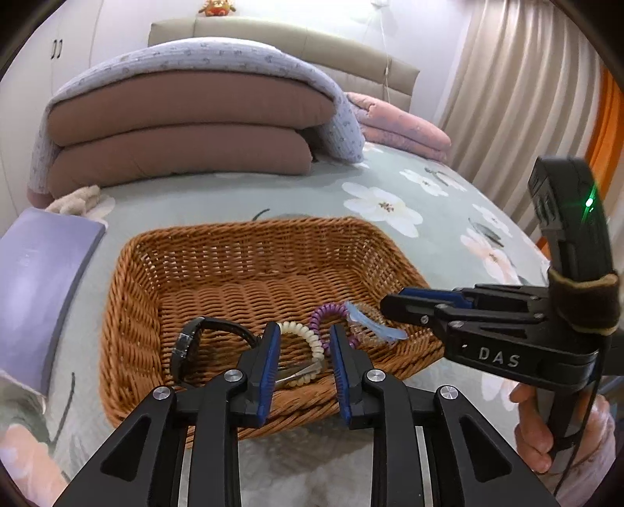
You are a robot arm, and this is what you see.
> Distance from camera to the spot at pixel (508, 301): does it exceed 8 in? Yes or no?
no
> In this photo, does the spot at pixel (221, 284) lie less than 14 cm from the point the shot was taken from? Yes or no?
no
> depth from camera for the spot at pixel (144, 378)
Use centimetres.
roughly 13.3 cm
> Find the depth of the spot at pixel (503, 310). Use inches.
roughly 5.0 in
